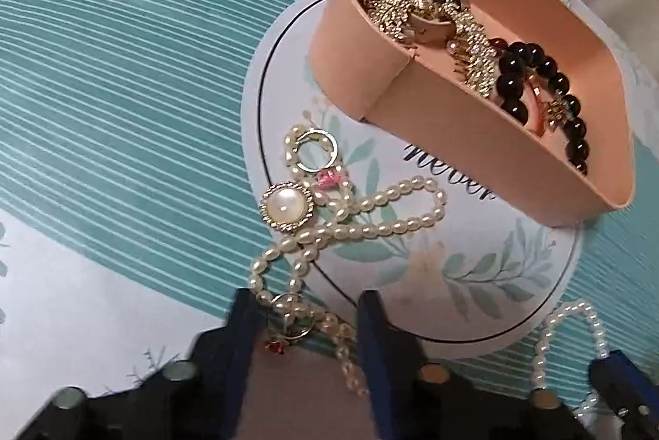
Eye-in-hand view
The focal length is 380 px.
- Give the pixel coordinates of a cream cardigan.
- I don't see a cream cardigan.
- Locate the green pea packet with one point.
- I can't answer that: there isn't a green pea packet in the photo.
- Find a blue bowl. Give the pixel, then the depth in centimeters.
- No blue bowl in view, so I can't say.
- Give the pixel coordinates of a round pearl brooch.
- <287, 207>
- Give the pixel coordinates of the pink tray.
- <603, 135>
